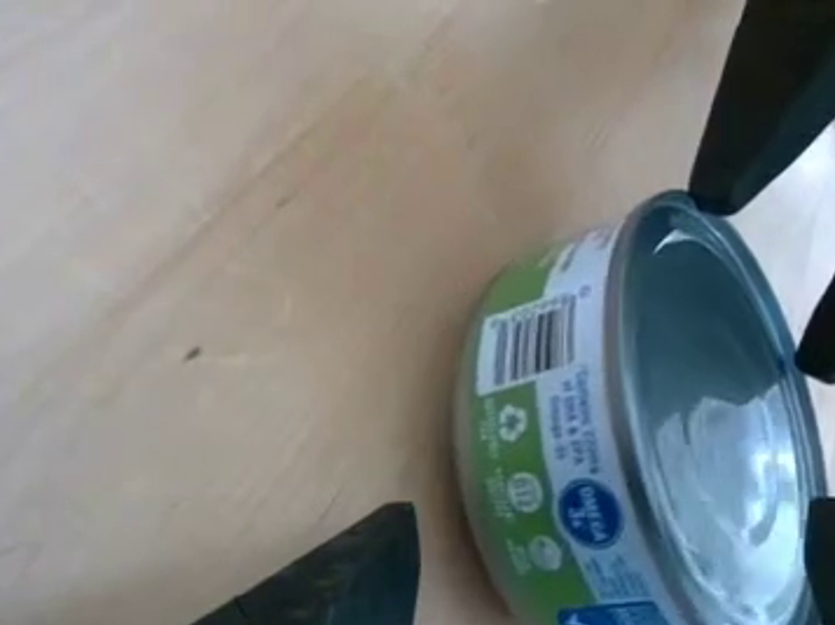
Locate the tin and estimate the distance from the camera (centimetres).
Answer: (602,464), 11 cm
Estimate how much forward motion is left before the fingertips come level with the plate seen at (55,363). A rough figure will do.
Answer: I can't see the plate here.
